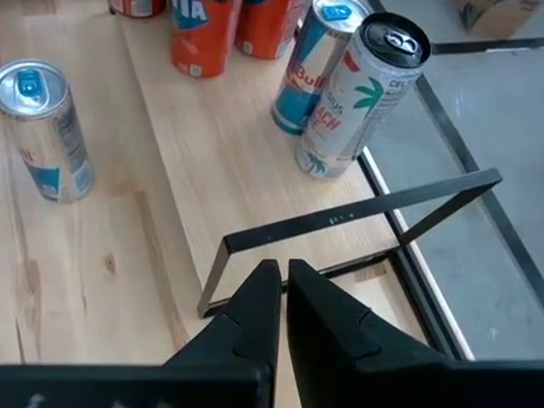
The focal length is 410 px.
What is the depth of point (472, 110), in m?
1.786
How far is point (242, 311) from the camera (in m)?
0.074
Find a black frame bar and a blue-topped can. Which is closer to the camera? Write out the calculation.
Black frame bar: pixel (352, 214), depth ≈ 24.1 cm
Blue-topped can: pixel (39, 129), depth ≈ 29.7 cm
Compare the depths: 24.1 < 29.7
Closer: black frame bar
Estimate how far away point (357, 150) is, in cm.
36.8
